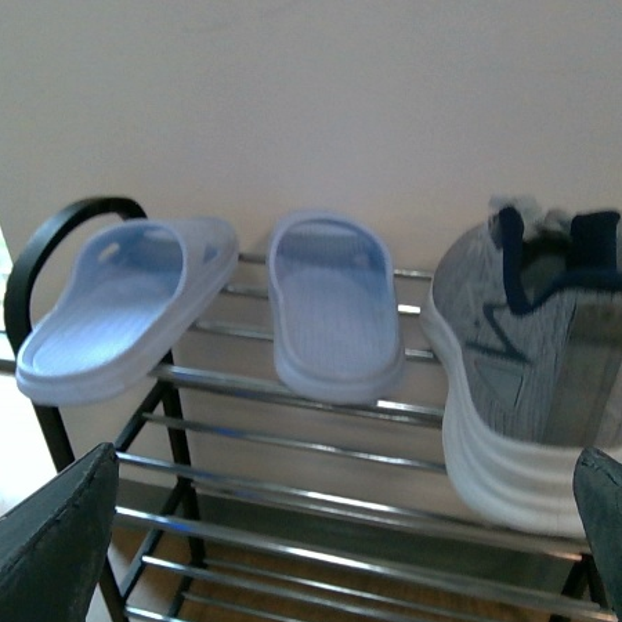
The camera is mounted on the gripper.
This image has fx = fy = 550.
Lateral shift needed to align the end effector with the sneakers @ (550, 375)? Answer in mm.
=> right: 92mm
